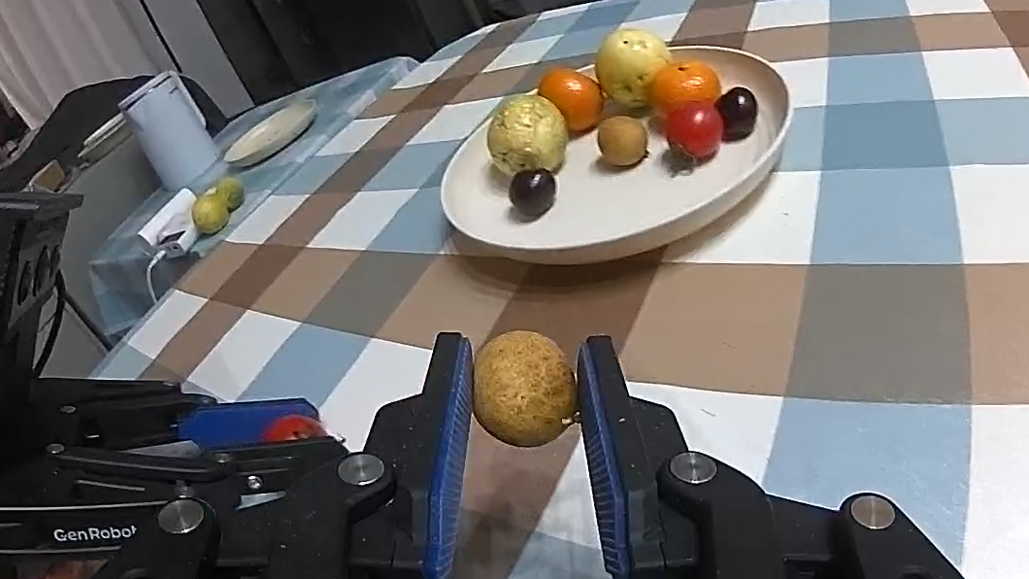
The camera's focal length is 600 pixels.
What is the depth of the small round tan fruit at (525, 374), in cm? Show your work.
True span ~ 2.7 cm
Edge pixels: (525, 330), (525, 448)
Apparent span = 448 - 330 = 118 px
Depth = focal length * true span / apparent span = 600 * 2.7 / 118 = 13.7 cm
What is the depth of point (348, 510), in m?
0.069
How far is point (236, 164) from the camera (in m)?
0.996
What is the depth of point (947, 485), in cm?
12.9
